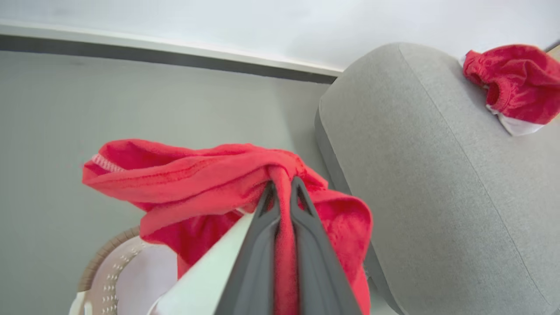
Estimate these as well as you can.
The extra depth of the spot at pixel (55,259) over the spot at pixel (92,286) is 3.7 in.
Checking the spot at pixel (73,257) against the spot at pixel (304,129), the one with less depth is the spot at pixel (73,257).
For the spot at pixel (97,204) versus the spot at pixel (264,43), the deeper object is the spot at pixel (264,43).
